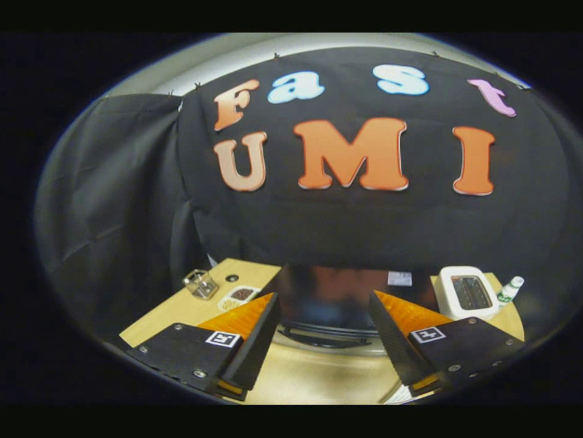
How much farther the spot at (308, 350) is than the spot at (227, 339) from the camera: 319 millimeters.
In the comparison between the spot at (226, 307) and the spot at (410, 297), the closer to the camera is the spot at (410, 297).
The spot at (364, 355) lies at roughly 344 millimeters from the camera.
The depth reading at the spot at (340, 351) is 371 millimeters.
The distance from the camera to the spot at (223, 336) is 79 millimeters.
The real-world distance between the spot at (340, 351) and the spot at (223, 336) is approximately 445 millimeters.
